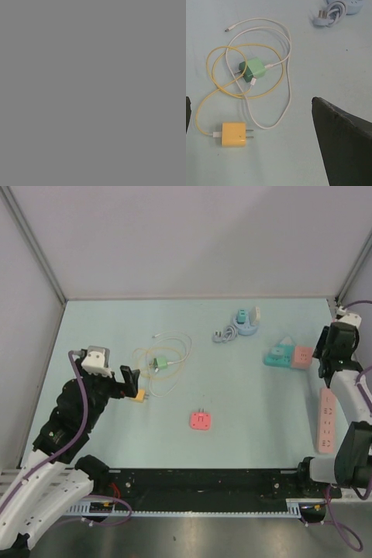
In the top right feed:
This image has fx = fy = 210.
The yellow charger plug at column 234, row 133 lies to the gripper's left.
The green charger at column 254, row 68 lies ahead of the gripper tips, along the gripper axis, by eight inches.
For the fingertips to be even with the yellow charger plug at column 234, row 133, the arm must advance three inches.
